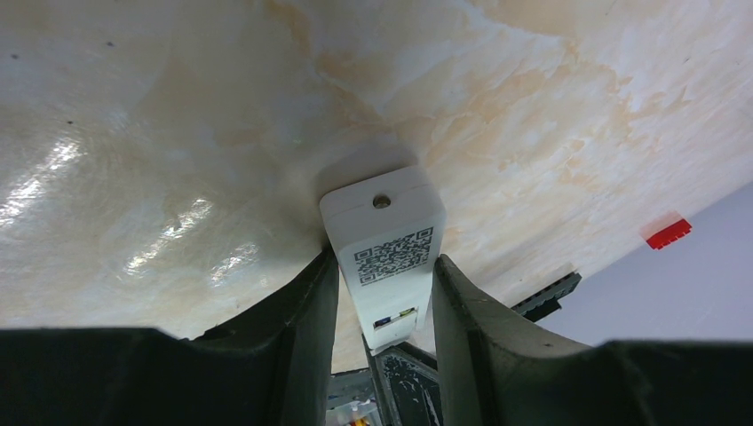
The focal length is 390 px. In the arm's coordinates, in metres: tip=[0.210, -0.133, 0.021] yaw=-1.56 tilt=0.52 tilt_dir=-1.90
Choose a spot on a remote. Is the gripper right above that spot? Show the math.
Remote: at (387, 240)
Spot straight below the gripper: (382, 262)
Offset right in the image ≈ -0.003 m
Offset up in the image ≈ 0.036 m
Image right, in the arm's axes = (cos(yaw), sin(yaw)) = (cos(-1.56), sin(-1.56)) = (0.011, -1.000)
Image up, in the arm's axes = (-sin(yaw), cos(yaw)) = (1.000, 0.011)
Move = offset right × image right + offset up × image up = -0.003 × (0.011, -1.000) + 0.036 × (1.000, 0.011) = (0.036, 0.003) m
Goal = tip + move = (0.210, -0.133) + (0.036, 0.003) = (0.246, -0.130) m
Length of the move = √(0.036² + 0.003²) = 0.036 m
Lined up (within 0.02 m)? 0.036 ≥ 0.02, so no
